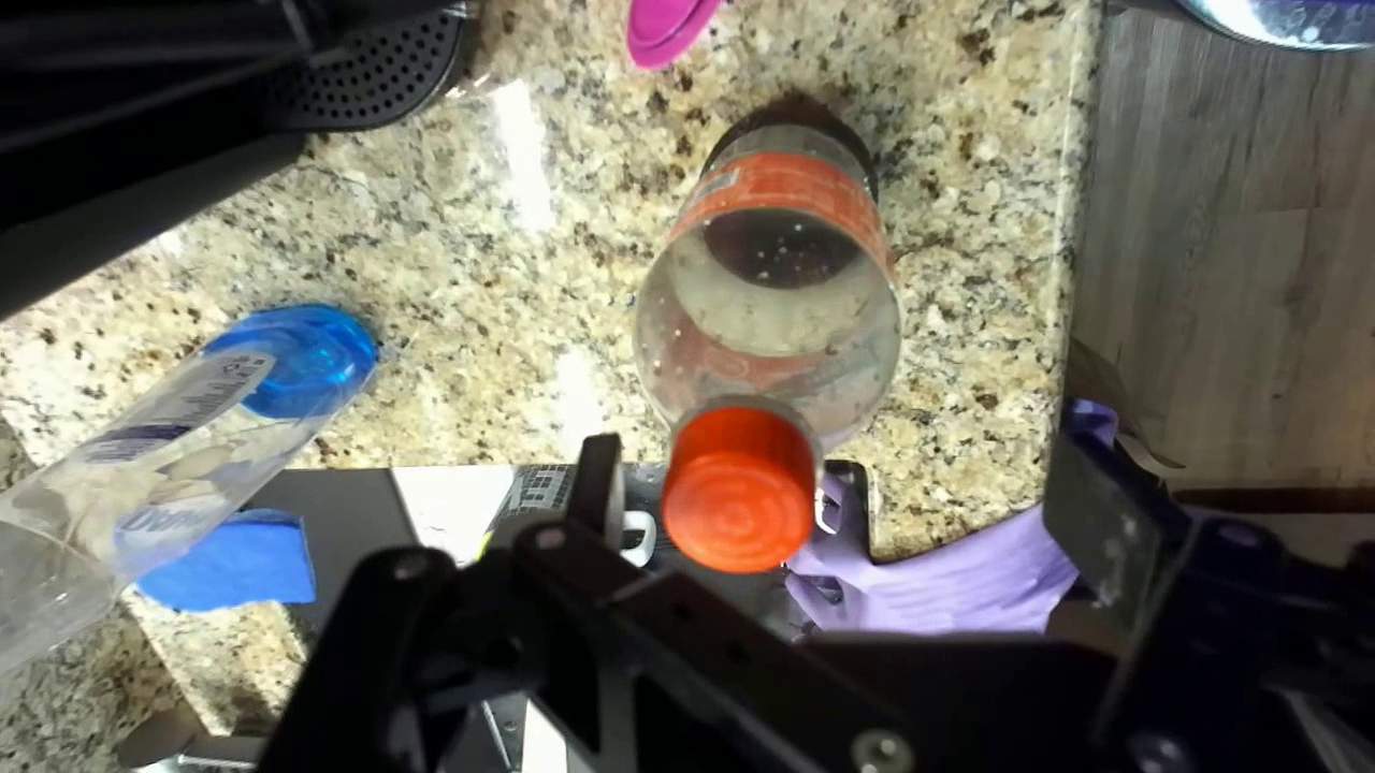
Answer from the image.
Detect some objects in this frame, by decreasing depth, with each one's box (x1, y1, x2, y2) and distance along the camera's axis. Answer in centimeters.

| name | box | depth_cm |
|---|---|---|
| blue sponge | [138, 510, 316, 612] | 49.6 |
| purple cloth | [785, 400, 1117, 635] | 41.4 |
| clear blue plastic bottle | [0, 305, 377, 672] | 28.9 |
| plastic bottle with orange cap | [635, 97, 901, 573] | 19.0 |

